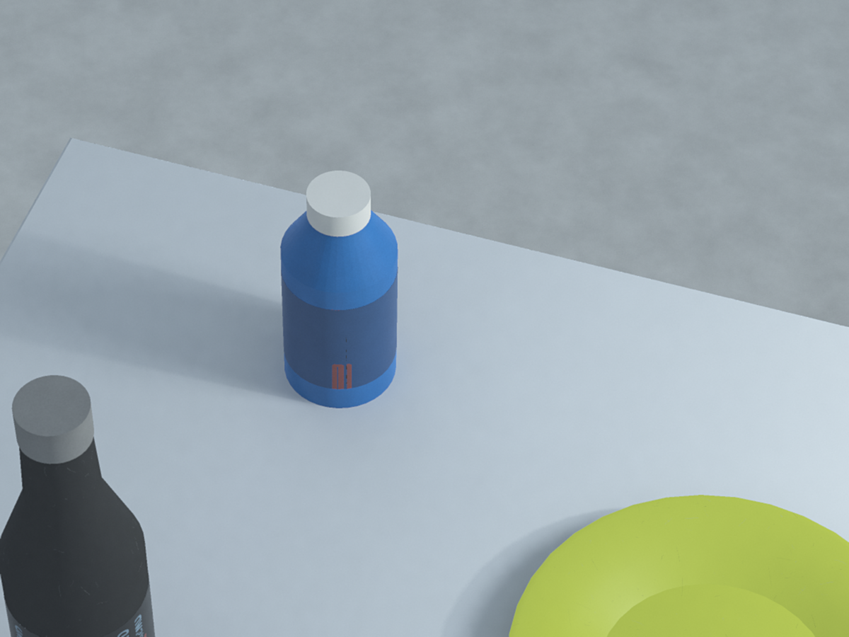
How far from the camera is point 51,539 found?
1.06m

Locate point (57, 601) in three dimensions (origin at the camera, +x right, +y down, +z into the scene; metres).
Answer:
(-0.147, 0.113, 1.074)

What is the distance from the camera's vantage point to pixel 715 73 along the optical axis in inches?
112.09

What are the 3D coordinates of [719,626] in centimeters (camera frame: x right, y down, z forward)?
(13.6, 14.2, 123.8)

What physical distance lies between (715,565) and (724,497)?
34 mm

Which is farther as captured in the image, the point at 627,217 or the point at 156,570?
the point at 627,217

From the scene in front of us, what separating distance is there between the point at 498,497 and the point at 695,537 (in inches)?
3.83

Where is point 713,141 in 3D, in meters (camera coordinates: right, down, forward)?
(0.299, -0.183, 2.782)

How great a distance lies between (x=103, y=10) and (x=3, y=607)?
1.72 m

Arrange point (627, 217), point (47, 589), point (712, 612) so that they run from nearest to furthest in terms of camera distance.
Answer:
point (47, 589) < point (712, 612) < point (627, 217)

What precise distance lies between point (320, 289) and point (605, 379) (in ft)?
0.54

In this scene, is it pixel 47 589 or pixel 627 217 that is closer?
pixel 47 589

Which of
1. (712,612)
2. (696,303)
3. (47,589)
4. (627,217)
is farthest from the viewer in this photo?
(627,217)

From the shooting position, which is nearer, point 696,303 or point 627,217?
point 696,303

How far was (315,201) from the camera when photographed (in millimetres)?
1244

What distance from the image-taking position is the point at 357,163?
2.75 meters

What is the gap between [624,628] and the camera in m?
1.24

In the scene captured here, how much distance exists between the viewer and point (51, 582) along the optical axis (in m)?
1.07

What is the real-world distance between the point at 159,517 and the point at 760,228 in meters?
1.51

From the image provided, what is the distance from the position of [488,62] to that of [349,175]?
1613 millimetres

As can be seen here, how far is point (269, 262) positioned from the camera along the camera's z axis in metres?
1.39

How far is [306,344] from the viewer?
129.3 cm

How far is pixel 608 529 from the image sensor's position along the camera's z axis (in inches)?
49.46
